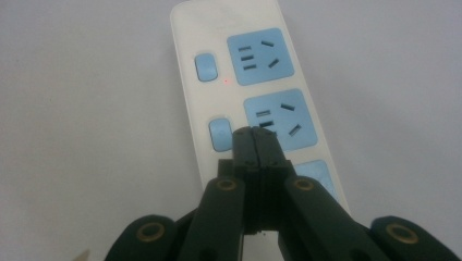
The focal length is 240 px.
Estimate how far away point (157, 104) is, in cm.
16.4
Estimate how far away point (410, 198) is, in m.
0.149
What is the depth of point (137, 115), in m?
0.162
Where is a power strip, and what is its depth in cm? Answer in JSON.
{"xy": [245, 88], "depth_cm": 13.5}
